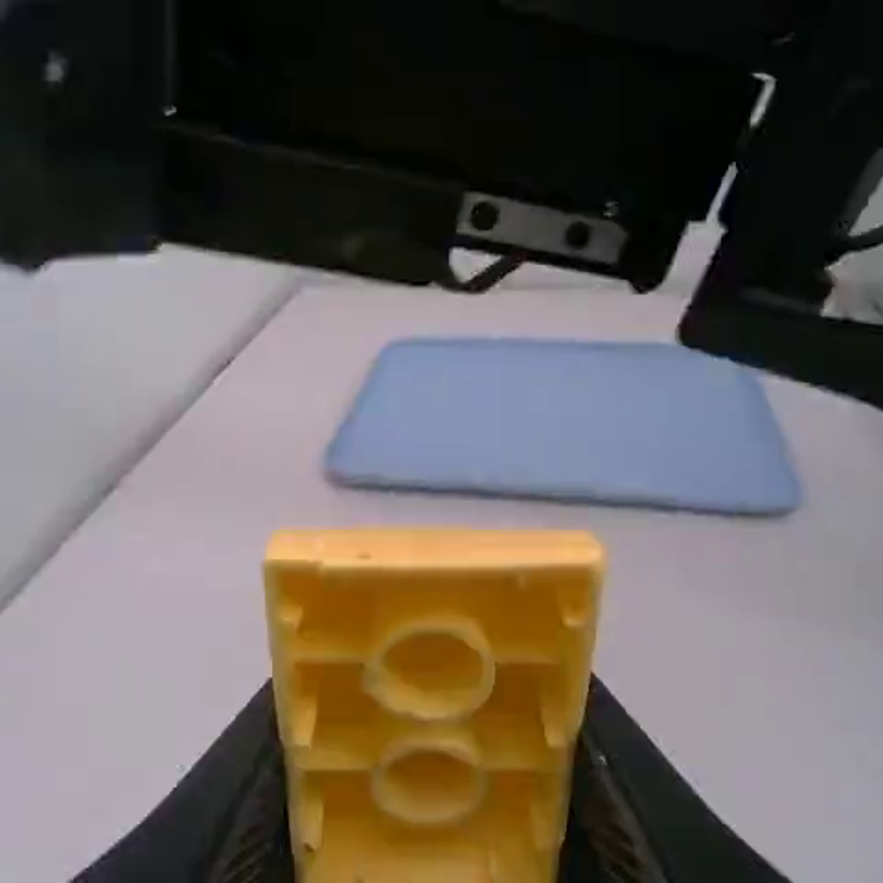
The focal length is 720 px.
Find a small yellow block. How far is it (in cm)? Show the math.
Position in the image: (435, 648)
Opposite edges: (276, 706), (584, 706)
Span in the image = 584 - 276 = 308 px
True span ≈ 3.2 cm
Depth = focal length * true span / span in the image = 720 * 3.2 / 308 = 7.5 cm
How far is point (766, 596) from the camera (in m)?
0.475
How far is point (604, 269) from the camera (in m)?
0.147
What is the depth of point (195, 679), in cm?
44.1
